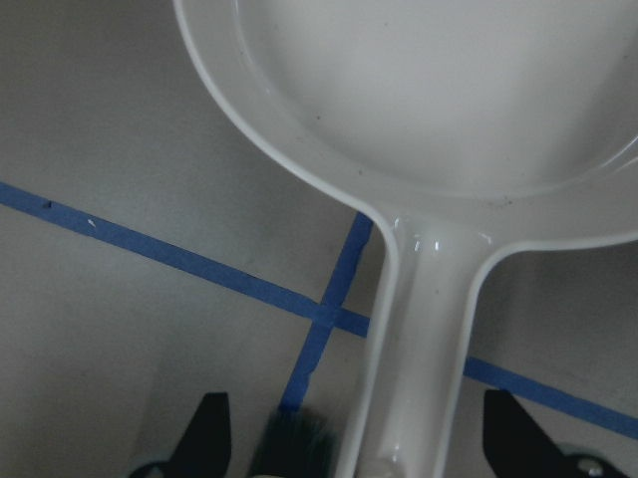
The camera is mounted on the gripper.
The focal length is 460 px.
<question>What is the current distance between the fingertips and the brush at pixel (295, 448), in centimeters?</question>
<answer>approx. 8.0 cm</answer>
